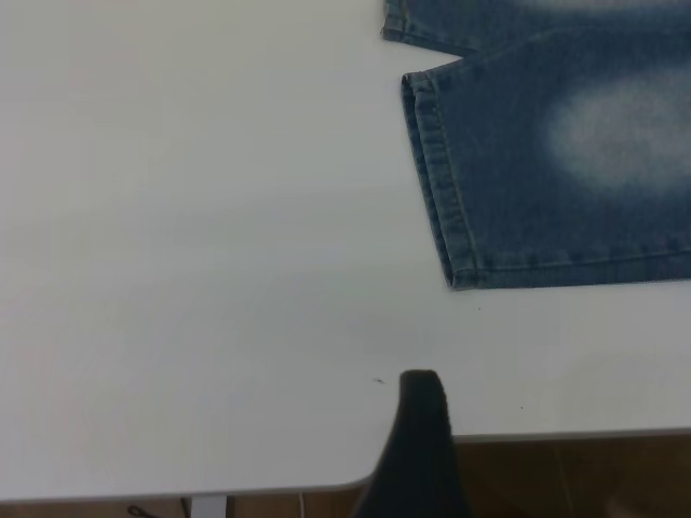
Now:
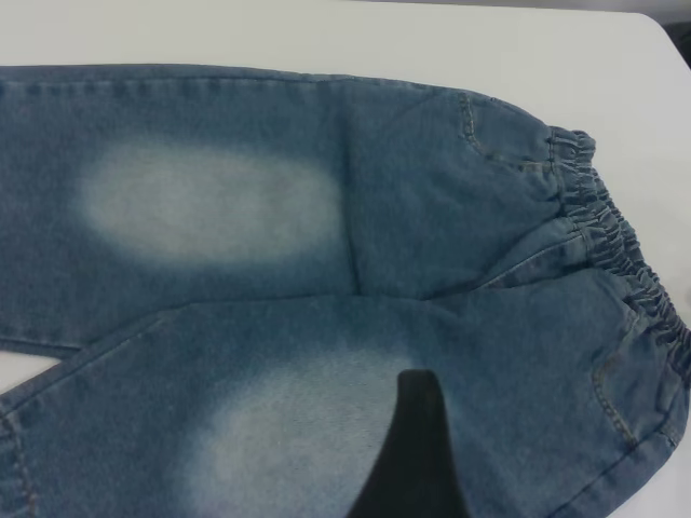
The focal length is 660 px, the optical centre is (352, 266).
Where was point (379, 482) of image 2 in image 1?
on the gripper
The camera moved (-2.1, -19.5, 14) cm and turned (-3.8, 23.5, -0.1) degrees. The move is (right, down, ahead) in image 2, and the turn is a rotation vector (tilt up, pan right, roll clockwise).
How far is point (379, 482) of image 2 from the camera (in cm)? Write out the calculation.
In image 1: it moves with the camera, so can't triangulate
Depth by eye ≈ 8.9 cm
